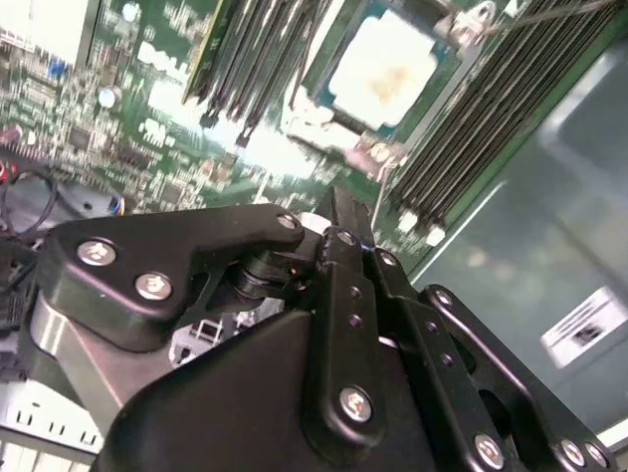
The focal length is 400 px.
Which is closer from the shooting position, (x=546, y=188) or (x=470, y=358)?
(x=470, y=358)

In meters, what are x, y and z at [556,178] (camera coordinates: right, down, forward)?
(0.119, -0.028, 0.192)

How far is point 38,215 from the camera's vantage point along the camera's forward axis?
0.263 m

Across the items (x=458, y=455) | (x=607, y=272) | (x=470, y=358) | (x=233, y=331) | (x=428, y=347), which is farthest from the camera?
(x=233, y=331)

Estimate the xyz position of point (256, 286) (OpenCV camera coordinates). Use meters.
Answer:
(-0.016, 0.014, 0.112)

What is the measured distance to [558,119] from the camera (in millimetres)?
209

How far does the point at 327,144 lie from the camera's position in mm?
226

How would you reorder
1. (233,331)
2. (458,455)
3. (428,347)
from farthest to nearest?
(233,331) > (428,347) > (458,455)

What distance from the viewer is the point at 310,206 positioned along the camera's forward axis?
24.9cm

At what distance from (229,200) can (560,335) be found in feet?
0.614

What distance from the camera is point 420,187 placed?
234mm

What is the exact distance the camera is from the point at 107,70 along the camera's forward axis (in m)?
0.205

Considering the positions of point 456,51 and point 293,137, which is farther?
point 293,137

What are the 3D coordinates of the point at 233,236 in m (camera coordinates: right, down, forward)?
(-0.020, 0.000, 0.099)

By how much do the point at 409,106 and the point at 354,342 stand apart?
0.160 m

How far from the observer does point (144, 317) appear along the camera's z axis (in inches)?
2.62

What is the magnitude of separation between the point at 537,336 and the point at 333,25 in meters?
0.170

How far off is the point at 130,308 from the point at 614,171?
7.53 inches

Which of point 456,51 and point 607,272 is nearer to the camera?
point 607,272

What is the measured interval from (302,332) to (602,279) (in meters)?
0.129

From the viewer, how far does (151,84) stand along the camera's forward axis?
0.690ft

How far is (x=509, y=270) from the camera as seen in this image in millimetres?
195

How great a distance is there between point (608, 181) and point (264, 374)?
0.171 m
